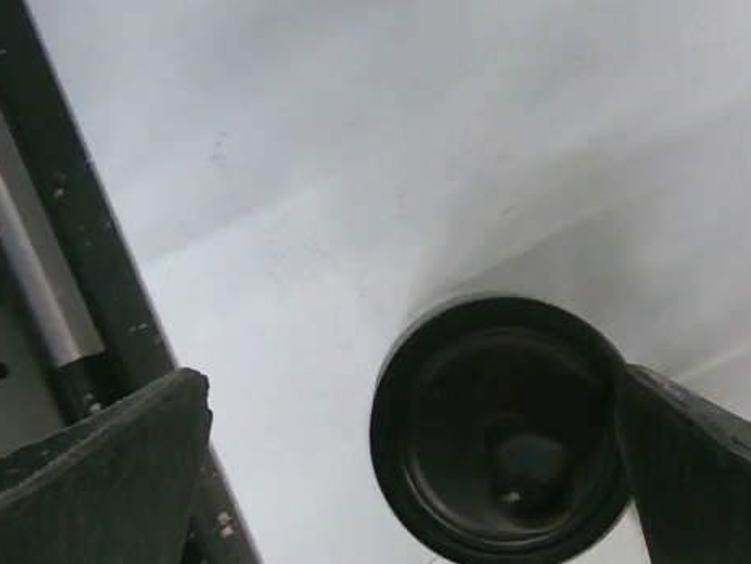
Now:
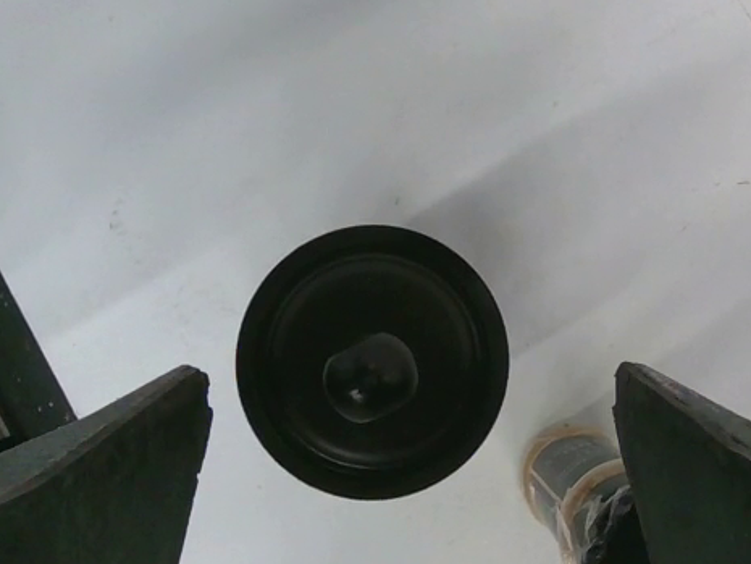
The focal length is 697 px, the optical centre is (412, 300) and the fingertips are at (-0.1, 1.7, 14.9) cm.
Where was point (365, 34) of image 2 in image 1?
out of view
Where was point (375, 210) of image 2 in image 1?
[477, 164]
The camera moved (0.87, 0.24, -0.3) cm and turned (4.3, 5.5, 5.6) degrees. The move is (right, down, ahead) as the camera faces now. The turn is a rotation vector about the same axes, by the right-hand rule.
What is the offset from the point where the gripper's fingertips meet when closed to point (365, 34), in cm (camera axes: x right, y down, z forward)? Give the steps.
Same point in image 1: out of view, so can't triangulate
Estimated depth: about 26.5 cm
Right of the camera = (x - centre x) * depth / focal length = (365 - 412) * 26.5 / 697 = -1.8 cm
Down from the camera = (y - centre y) * depth / focal length = (34 - 300) * 26.5 / 697 = -10.1 cm
Offset = (right, down, depth) - fingertips = (-1.8, -10.1, 26.5) - (-0.1, 1.7, 14.9) = (-1.7, -11.8, 11.6) cm
Between the fingers? no
